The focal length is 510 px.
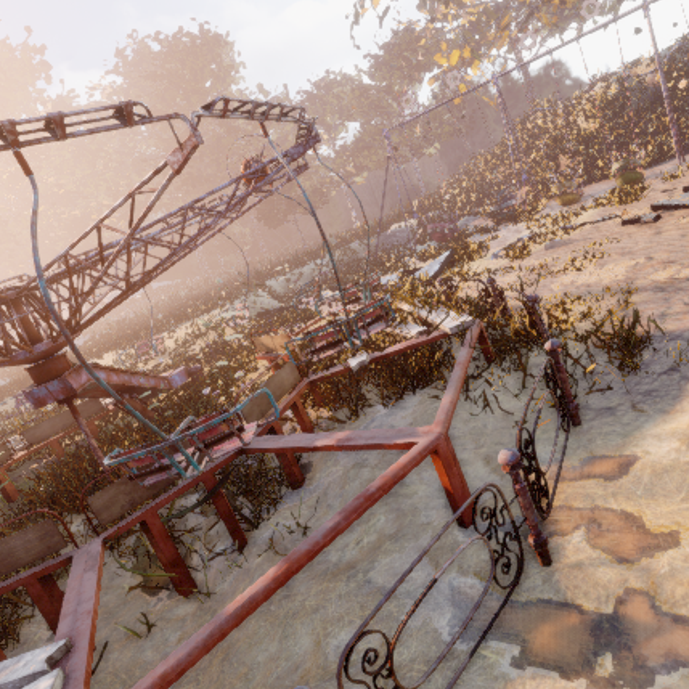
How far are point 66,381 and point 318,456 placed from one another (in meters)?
3.79

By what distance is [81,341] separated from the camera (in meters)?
52.1

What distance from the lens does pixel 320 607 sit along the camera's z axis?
4.47 m

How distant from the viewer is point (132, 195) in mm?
5147

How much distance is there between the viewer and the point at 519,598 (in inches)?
144

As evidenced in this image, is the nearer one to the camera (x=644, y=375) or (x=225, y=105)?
(x=225, y=105)

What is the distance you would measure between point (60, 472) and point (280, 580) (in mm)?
8673

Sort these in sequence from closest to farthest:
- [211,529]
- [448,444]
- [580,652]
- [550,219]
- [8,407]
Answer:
1. [580,652]
2. [448,444]
3. [211,529]
4. [550,219]
5. [8,407]

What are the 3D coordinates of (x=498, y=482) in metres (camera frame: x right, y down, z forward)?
(1.54, 1.35, 5.02)

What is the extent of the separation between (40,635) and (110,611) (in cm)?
92

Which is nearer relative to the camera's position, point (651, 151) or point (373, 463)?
point (373, 463)

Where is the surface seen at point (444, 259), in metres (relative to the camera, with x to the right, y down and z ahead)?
(3.44, -2.91, 17.08)

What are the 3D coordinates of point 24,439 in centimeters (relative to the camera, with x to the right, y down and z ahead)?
(-685, 202, 1175)

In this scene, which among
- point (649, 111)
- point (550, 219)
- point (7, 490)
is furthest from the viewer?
point (649, 111)

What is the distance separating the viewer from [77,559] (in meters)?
5.03

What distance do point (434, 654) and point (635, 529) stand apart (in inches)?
69.0

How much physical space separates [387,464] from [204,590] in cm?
246

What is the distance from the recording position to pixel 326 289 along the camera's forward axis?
2440 cm

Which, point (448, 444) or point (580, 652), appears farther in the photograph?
point (448, 444)

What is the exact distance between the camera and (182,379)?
12.6m

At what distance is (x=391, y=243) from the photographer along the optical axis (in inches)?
1268

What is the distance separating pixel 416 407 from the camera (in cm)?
695

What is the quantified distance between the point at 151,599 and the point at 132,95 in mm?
81281
